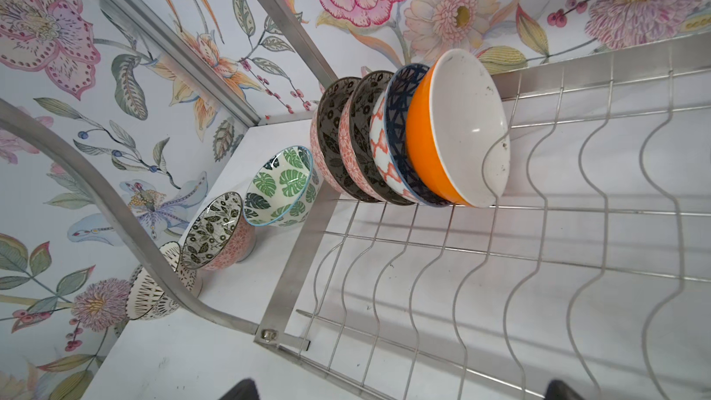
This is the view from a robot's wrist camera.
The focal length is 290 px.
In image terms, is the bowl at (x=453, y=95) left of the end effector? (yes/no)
No

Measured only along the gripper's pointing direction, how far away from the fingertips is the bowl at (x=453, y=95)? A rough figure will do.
20 cm

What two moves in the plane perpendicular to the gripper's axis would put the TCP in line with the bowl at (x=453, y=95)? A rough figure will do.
4 cm to the right, then 7 cm up

